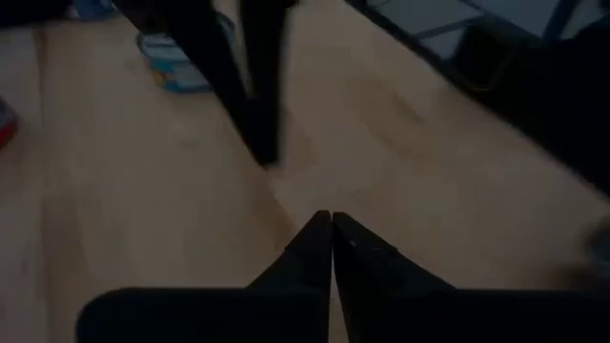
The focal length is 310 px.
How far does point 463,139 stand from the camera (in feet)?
0.79

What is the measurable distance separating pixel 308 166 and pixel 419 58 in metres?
0.18

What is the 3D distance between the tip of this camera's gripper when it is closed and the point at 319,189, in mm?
102

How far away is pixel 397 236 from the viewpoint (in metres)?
0.19

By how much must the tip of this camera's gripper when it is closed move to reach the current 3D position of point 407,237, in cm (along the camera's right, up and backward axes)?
(5.2, -2.0, -8.0)

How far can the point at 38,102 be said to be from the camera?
264mm

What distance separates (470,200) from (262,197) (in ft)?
0.46

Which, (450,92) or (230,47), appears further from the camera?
(450,92)

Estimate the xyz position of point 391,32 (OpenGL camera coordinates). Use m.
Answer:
(0.091, 0.154, -0.334)

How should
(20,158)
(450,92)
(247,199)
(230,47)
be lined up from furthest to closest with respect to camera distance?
(450,92), (20,158), (247,199), (230,47)

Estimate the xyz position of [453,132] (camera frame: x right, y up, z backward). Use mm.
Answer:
(116, 33, -244)

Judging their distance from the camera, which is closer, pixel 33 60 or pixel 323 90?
pixel 323 90

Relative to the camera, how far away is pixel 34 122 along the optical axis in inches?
9.81

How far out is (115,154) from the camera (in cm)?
22.9

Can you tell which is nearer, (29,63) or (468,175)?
(468,175)

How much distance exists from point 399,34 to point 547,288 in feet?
0.88

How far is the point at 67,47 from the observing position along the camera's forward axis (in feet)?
1.03

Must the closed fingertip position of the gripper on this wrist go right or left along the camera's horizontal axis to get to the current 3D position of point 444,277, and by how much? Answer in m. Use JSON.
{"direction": "right", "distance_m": 0.068}

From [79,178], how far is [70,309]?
0.09 m

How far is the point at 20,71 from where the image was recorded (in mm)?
289

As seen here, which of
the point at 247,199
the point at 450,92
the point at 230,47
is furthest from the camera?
the point at 450,92

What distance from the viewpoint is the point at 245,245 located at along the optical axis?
18.7 centimetres

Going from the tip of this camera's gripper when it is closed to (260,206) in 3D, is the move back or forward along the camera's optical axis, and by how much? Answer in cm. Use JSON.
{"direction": "forward", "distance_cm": 9.3}

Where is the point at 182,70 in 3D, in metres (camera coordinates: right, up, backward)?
(-0.103, 0.086, -0.254)

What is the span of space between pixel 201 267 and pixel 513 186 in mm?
213

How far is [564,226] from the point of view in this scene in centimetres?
19.5

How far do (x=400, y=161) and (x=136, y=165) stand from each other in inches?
7.58
